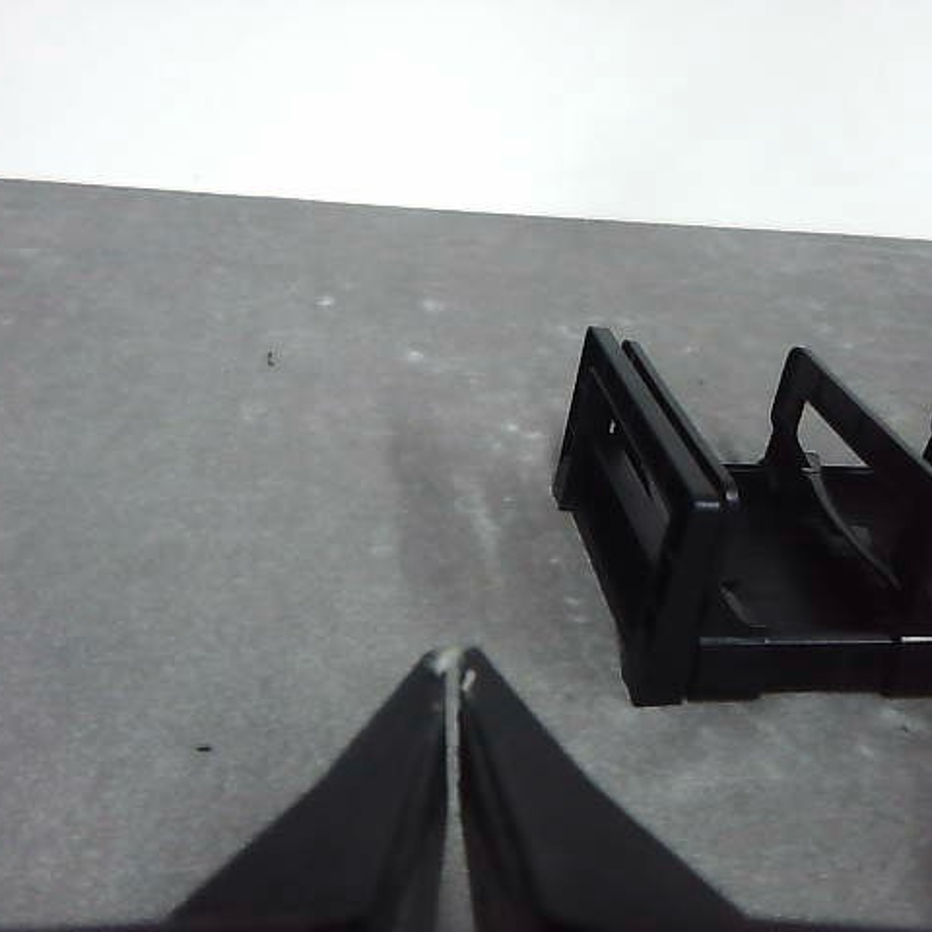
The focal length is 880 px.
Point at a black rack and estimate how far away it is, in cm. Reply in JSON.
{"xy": [898, 573], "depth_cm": 29.0}
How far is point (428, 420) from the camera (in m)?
0.42
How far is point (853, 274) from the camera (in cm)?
67.0
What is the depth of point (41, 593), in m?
0.30
